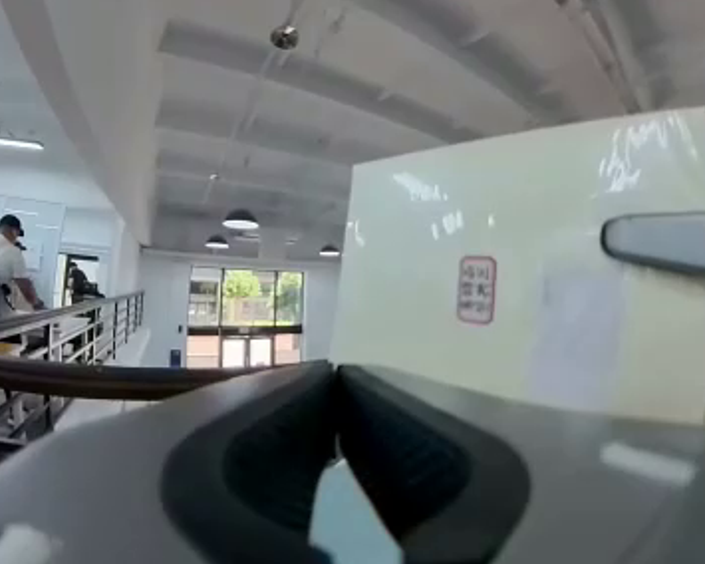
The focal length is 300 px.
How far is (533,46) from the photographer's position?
2.31 meters

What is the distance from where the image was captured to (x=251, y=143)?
4.09 m

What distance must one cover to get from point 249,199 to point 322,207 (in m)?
1.79

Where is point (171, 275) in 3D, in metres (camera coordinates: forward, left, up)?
(6.233, 4.120, 0.020)

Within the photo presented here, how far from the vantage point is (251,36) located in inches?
88.94

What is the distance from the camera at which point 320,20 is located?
2.08 m

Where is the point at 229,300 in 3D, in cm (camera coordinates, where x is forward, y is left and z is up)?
(689.8, 291.6, -52.4)

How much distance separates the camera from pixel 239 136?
3986 millimetres

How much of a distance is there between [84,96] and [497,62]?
3859 millimetres

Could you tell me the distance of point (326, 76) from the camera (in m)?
3.03

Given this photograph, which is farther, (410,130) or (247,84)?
(410,130)

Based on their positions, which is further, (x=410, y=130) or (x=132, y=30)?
(x=410, y=130)

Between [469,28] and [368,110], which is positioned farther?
[368,110]

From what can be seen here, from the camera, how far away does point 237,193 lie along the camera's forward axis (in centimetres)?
597.2

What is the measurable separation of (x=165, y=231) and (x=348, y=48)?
5697 millimetres

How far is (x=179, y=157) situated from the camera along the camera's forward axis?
446.4 cm

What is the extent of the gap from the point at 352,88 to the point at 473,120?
205.6 centimetres

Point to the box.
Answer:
(543,284)
